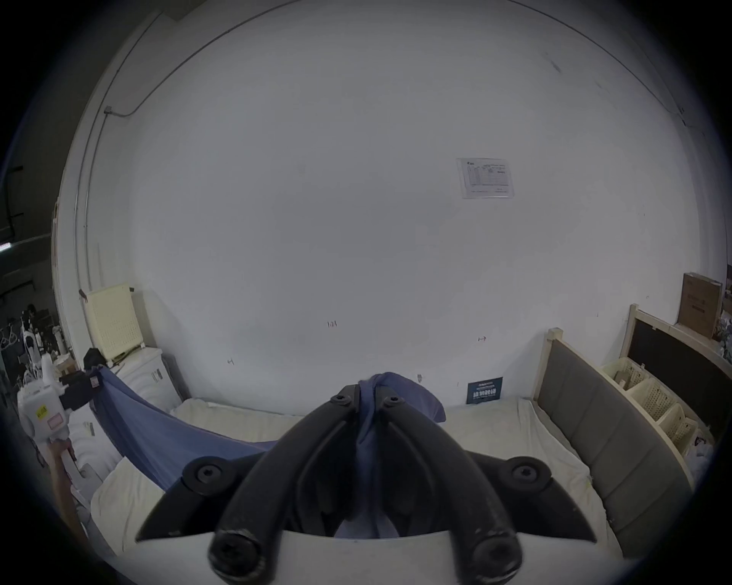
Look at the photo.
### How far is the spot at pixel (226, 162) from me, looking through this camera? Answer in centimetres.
approx. 76.9 cm

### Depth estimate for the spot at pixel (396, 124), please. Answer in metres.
approx. 0.662 m

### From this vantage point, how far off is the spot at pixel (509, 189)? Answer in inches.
approx. 26.0 in

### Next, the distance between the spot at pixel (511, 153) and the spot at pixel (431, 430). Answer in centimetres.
approx. 99.5 cm

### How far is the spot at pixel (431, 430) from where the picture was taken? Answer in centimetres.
approx. 6.6 cm

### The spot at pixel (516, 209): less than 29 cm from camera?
nope

